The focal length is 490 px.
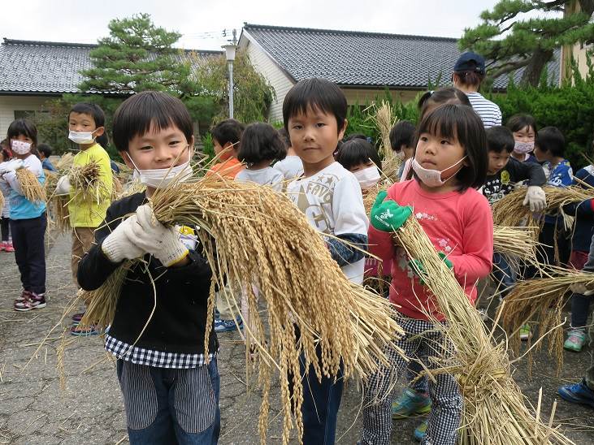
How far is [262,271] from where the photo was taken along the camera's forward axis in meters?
1.23

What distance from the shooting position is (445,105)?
2010mm

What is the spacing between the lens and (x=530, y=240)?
268 centimetres

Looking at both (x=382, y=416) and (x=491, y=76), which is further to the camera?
(x=491, y=76)

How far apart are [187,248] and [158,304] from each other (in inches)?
12.5

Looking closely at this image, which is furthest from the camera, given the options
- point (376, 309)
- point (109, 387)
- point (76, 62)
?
point (76, 62)

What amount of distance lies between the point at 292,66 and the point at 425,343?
67.4ft

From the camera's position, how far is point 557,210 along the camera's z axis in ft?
11.7

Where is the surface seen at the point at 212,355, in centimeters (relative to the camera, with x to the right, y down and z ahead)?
(-30, 47, 173)

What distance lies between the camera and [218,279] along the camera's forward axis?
133 cm

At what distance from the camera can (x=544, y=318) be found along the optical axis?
99.5 inches

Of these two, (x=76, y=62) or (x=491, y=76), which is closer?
(x=491, y=76)

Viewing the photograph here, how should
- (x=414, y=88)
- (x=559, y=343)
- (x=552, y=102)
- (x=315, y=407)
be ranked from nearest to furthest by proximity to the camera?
(x=315, y=407)
(x=559, y=343)
(x=552, y=102)
(x=414, y=88)

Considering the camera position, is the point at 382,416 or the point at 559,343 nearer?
the point at 382,416

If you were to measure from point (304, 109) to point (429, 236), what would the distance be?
721mm

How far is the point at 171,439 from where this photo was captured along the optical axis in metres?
1.74

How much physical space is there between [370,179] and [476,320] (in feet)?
4.57

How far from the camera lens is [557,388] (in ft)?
9.80

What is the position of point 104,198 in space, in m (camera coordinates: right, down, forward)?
(-1.45, -0.18, 3.71)

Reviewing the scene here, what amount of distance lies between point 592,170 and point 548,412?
1724 mm

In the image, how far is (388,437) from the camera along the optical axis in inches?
78.0

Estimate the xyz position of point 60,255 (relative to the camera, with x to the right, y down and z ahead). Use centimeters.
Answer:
(-339, 47, 706)

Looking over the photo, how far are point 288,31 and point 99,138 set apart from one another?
2275cm
